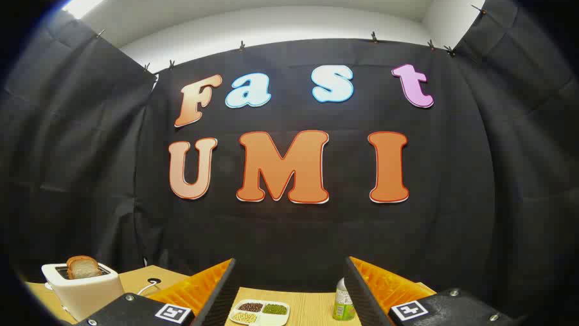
Operator: What is the distance between the camera and the small green can located at (344, 305)?
Options: 39 centimetres | 69 centimetres
Robot: 39 centimetres
Operator: distance from camera to the point at (313, 18)?
Options: 52 centimetres | 199 centimetres | 102 centimetres
Robot: 102 centimetres
Operator: Depth estimate for the point at (250, 170), please.
Options: 84 centimetres | 39 centimetres
Robot: 84 centimetres
Operator: Does the gap between the lens and the point at (121, 153) exceed 70 centimetres?
Options: No | Yes
Robot: Yes
